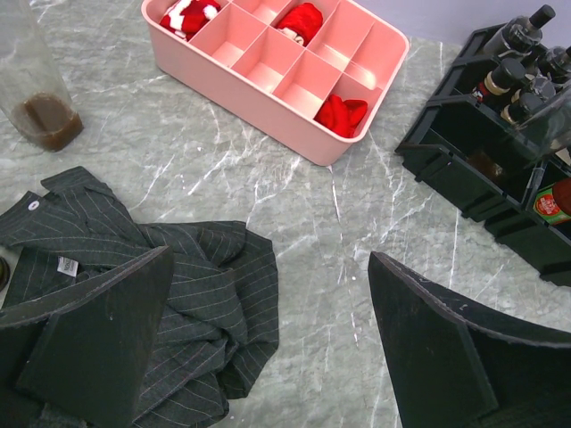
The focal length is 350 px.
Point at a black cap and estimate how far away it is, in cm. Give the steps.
Pixel: (508, 73)
Edges: (499, 65), (516, 82)
Apparent span = sqrt((516 - 499)^2 + (82 - 65)^2) = 24 px
True span: about 3.4 cm
Depth = focal length * true span / apparent span = 350 * 3.4 / 24 = 49.6 cm
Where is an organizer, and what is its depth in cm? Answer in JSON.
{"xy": [455, 128], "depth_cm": 54.5}
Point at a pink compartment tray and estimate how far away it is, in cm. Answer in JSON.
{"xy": [277, 66], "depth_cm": 51.3}
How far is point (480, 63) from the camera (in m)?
0.568
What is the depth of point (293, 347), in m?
0.393
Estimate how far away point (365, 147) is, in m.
0.524
